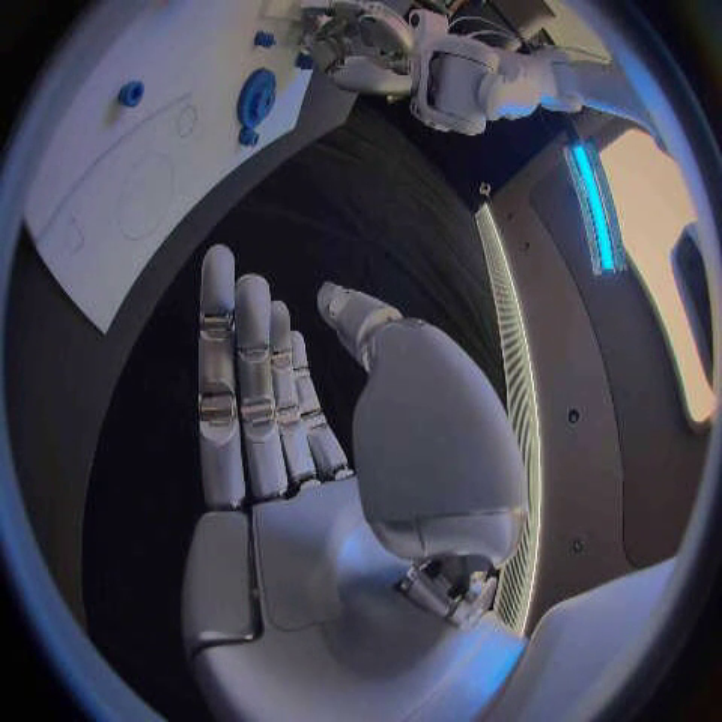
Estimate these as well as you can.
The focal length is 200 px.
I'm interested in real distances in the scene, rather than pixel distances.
I want to know how far the point at 214,167 is from the point at 247,152.
Answer:
68 millimetres
The point at 214,167 — depth?
Answer:
162 millimetres
I'm wondering how far the point at 208,184 is from the point at 188,268.
Answer:
104 millimetres
The point at 208,184 — depth?
Answer:
170 millimetres
